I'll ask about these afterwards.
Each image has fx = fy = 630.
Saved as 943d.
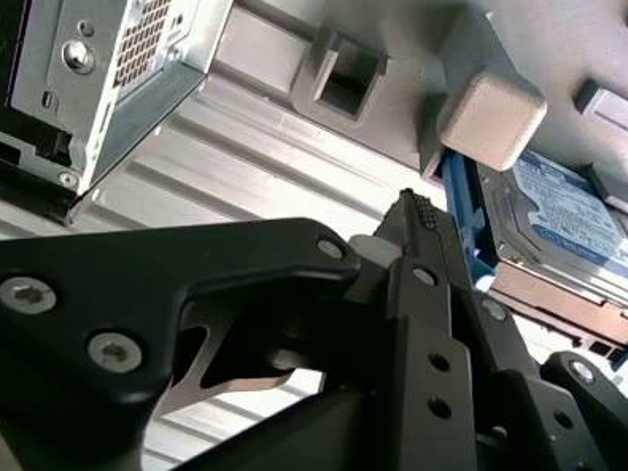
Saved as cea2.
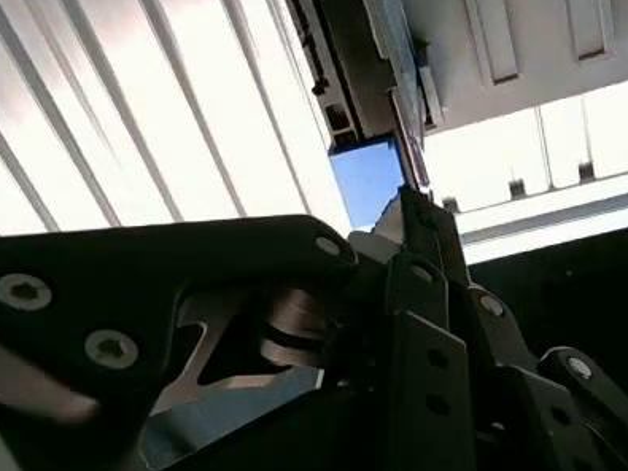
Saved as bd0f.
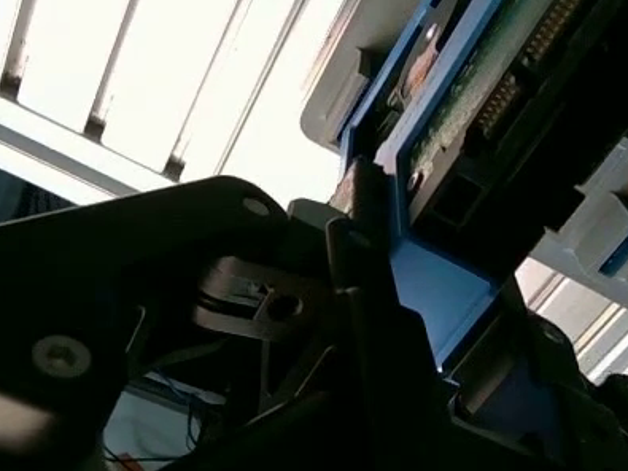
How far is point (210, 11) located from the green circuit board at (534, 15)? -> 19.9 cm.
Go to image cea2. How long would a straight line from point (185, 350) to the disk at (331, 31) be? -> 11.1 cm.
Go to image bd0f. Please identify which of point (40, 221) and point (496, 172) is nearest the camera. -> Point (40, 221).
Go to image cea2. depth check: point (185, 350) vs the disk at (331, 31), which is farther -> The disk at (331, 31).
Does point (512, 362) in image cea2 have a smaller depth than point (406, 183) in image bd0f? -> Yes.
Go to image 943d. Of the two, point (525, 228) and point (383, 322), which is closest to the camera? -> Point (383, 322).
